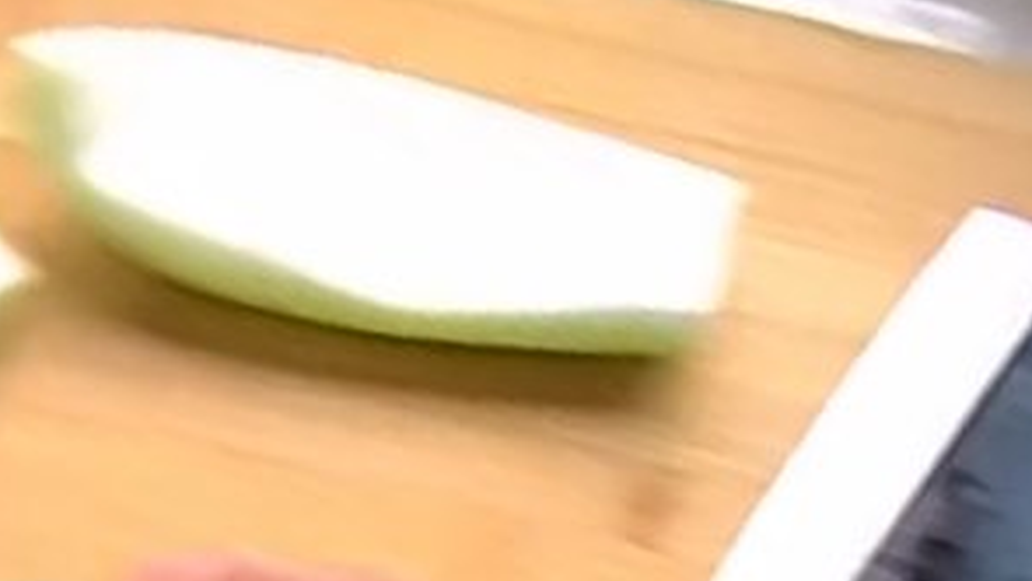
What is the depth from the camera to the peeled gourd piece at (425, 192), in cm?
58.3
